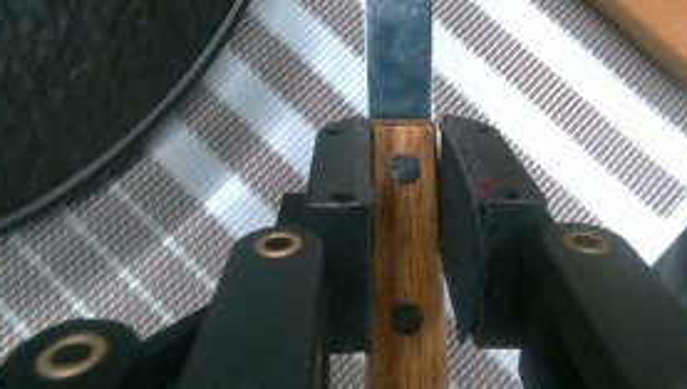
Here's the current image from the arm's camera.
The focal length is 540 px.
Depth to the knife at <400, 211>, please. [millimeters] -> 104 mm, roughly.
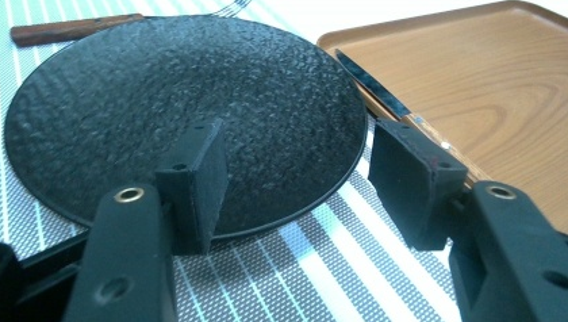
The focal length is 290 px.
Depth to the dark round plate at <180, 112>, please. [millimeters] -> 196 mm, roughly.
